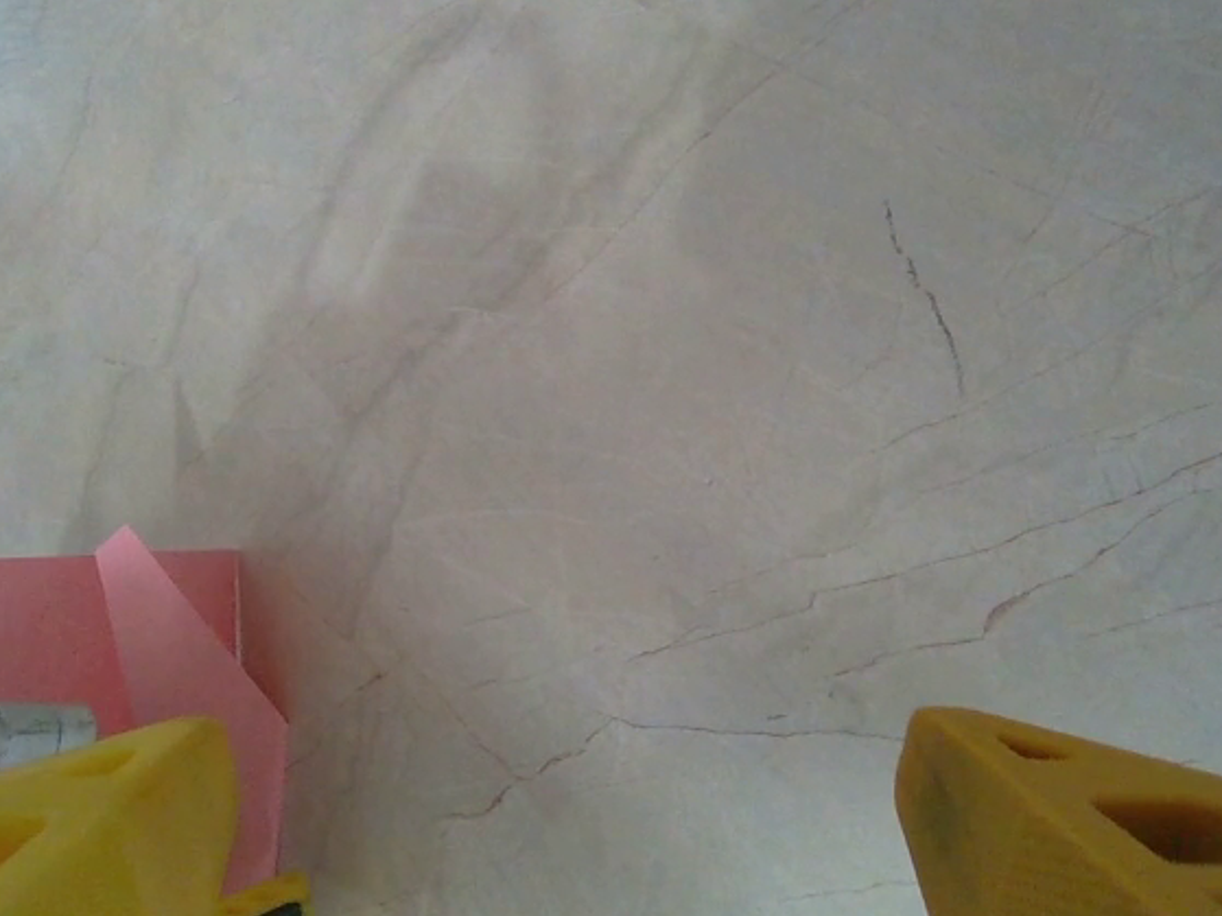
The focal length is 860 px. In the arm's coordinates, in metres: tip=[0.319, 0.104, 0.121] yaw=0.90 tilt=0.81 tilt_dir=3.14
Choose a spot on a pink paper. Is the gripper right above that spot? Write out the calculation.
Pink paper: at (178, 670)
Going straight down, the gripper lands at: (848, 661)
Offset right in the image ≈ -0.180 m
Offset up in the image ≈ -0.008 m
Image right, in the arm's axes = (cos(yaw), sin(yaw)) = (cos(0.90), sin(0.90)) = (0.622, 0.783)
Image up, in the arm's axes = (-sin(yaw), cos(yaw)) = (-0.783, 0.622)
Move = offset right * image right + offset up * image up = -0.180 * (0.622, 0.783) + (-0.008) * (-0.783, 0.622) = (-0.106, -0.146) m
New position = tip + move = (0.319, 0.104) + (-0.106, -0.146) = (0.213, -0.042) m
Length of the move = sqrt((-0.106)^2 + (-0.146)^2) = 0.180 m
Lined up (within 0.02 m)? 0.180 >= 0.02, so no
